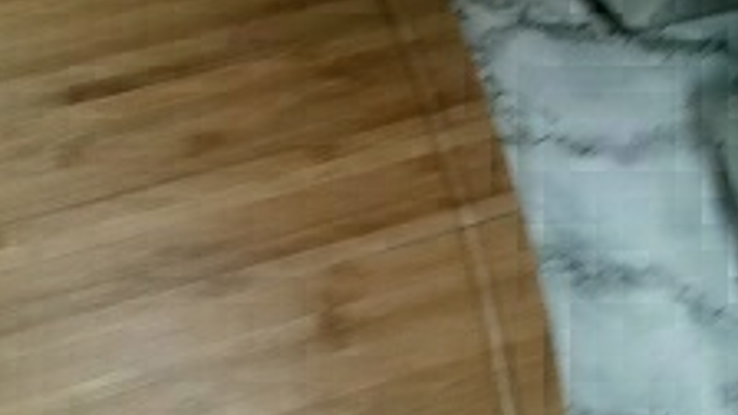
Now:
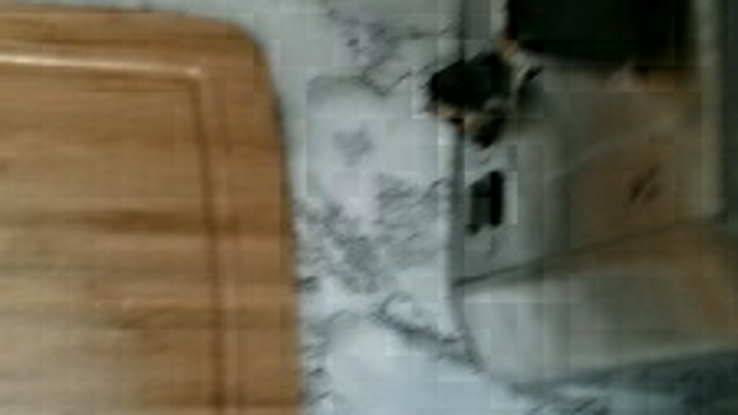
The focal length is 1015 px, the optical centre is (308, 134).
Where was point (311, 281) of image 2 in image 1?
[461, 12]
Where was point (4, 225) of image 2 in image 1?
[218, 26]
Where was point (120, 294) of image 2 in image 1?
[323, 52]
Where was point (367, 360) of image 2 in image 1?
[523, 58]
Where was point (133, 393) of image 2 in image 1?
[359, 121]
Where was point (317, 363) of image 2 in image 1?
[485, 73]
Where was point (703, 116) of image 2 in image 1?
out of view
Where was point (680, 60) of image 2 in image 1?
out of view
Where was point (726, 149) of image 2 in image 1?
out of view
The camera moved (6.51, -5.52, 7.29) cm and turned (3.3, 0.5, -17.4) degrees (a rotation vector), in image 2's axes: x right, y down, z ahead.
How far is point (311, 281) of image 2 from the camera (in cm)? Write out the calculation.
In image 1: (461, 12)
Lens distortion: small
Corrected for the turn = (461, 12) rotated by (-3.3, -0.5, 17.4) degrees = (472, 120)
Shift in x = 472 − 311 = 161 px
Pixels from centre = 472 − 308 = 164 px
Depth = (focal length × move right − pixels from centre × move ahead) ÷ shift = (1015 × 6.51 − 164 × 7.29) ÷ 161 = (6607.65 − 1195.56) ÷ 161 = 5412.09 ÷ 161 = 33.6 cm
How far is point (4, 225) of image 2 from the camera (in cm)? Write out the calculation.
In image 1: (218, 26)
Lens distortion: small
Corrected for the turn = (218, 26) rotated by (-3.3, -0.5, 17.4) degrees = (237, 61)
Shift in x = 237 − 4 = 233 px
Pixels from centre = 237 − 308 = -71 px
Depth = (focal length × move right − pixels from centre × move ahead) ÷ shift = (1015 × 6.51 − (-71) × 7.29) ÷ 233 = (6607.65 − (-517.59)) ÷ 233 = 7125.24 ÷ 233 = 30.6 cm
